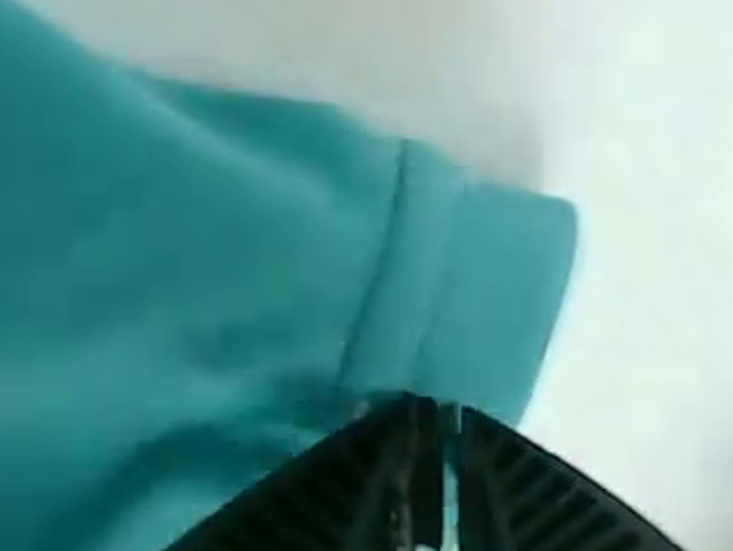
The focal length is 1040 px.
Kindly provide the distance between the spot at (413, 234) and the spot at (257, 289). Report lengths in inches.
about 0.9 in
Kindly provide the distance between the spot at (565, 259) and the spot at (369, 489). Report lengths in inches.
about 2.0 in
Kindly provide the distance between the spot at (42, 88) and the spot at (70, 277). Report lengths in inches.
about 1.0 in
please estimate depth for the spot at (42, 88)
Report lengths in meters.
about 0.136 m
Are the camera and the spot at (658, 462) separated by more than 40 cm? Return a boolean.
false
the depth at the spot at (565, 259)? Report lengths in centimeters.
about 14.7 cm
